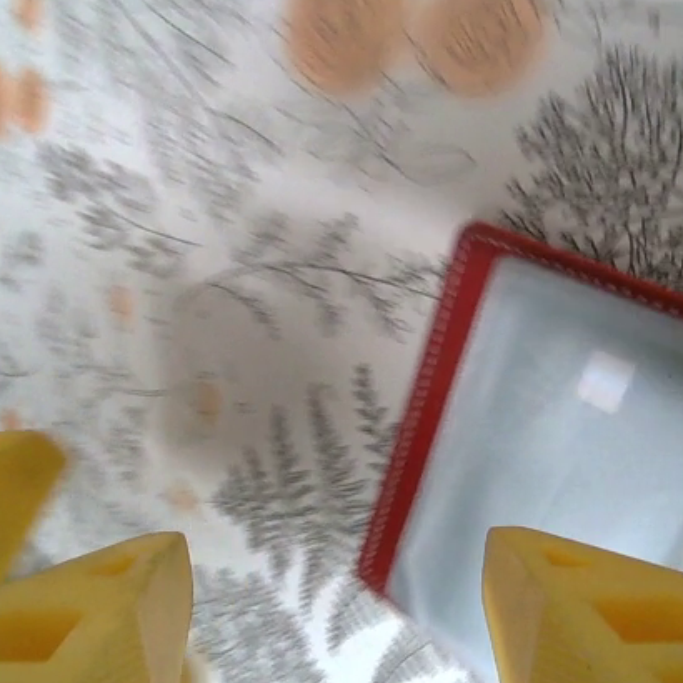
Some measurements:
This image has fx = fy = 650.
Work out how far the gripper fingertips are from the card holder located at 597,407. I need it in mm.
66 millimeters.
